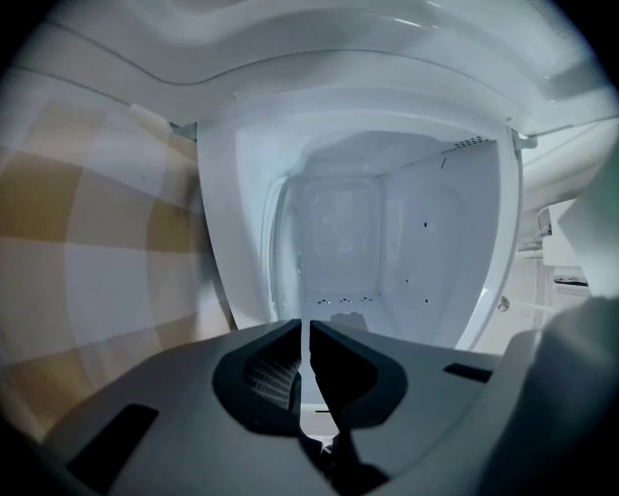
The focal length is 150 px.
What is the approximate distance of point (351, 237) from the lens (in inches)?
13.53

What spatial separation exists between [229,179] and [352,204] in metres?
0.290

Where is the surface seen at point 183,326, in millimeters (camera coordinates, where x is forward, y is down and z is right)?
(69, 47, -75)

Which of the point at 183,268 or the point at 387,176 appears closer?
the point at 183,268

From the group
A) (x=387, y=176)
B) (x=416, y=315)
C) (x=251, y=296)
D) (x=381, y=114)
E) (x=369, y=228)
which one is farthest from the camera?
(x=369, y=228)

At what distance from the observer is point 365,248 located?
13.56 inches

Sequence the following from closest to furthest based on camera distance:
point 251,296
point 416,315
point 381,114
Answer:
point 381,114
point 251,296
point 416,315

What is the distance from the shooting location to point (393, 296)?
0.294 m

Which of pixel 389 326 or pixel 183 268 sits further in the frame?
pixel 389 326

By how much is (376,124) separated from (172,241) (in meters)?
0.140

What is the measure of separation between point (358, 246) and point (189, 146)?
13.37 inches

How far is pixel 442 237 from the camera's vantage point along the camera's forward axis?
15.4 centimetres

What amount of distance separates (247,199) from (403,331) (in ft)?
1.016

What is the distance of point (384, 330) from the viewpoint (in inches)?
9.88

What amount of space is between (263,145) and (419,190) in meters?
0.206

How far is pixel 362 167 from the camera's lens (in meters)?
0.251

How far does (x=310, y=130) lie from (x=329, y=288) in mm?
339

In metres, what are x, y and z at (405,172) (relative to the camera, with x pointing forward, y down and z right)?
(0.195, -0.113, 0.145)

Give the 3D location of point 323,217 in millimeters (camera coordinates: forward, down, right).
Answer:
(339, -69, 32)

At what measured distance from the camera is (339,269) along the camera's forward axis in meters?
0.362

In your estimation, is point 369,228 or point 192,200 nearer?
point 192,200

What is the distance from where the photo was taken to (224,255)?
8.9cm

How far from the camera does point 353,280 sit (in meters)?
0.364
